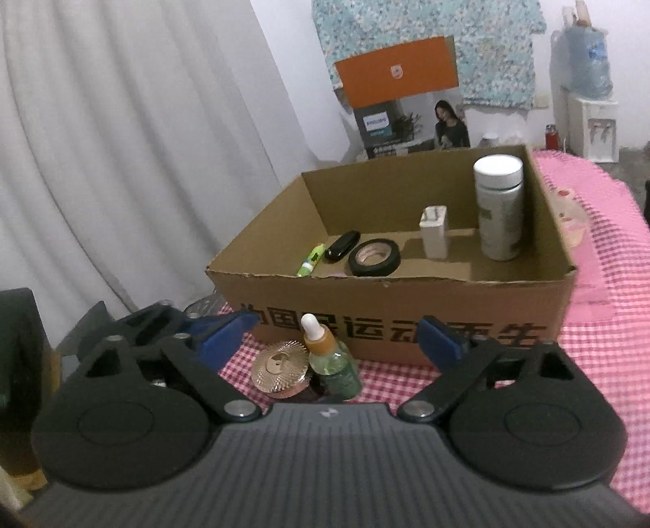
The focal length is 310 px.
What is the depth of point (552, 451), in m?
0.034
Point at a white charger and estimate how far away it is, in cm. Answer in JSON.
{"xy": [434, 226], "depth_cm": 33.6}
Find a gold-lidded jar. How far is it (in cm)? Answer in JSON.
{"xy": [280, 373], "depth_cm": 24.4}
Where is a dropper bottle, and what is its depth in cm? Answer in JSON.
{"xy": [330, 360], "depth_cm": 22.1}
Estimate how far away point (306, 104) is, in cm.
150.4
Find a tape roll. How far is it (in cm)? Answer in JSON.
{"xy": [375, 257], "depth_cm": 39.5}
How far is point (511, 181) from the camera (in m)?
0.257
